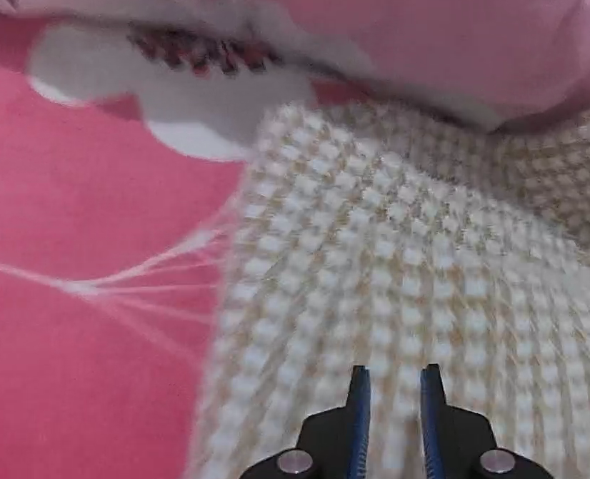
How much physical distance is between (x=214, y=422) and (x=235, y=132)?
0.149 metres

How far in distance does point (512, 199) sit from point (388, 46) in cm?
11.5

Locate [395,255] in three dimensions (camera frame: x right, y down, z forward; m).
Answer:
(0.044, 0.007, 0.190)

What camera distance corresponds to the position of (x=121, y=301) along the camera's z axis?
0.567 ft

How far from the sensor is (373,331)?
166 millimetres

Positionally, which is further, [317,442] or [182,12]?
[182,12]

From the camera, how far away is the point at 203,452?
13.5 centimetres

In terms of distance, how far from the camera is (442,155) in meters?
0.230

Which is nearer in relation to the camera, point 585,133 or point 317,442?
point 317,442

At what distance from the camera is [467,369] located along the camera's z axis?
16.8 cm

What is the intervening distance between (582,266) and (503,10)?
0.154 m

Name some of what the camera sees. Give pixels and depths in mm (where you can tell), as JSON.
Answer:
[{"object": "checked beige garment", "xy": [465, 318], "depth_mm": 183}, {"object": "pink bedsheet", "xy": [1, 282]}]

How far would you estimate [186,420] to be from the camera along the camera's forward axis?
154mm

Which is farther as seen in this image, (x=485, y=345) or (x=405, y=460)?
(x=485, y=345)

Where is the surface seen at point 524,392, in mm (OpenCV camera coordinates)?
(100, 68, 166)

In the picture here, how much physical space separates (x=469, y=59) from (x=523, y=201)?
97mm

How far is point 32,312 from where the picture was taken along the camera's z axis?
0.161 m

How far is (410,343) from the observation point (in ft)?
0.551
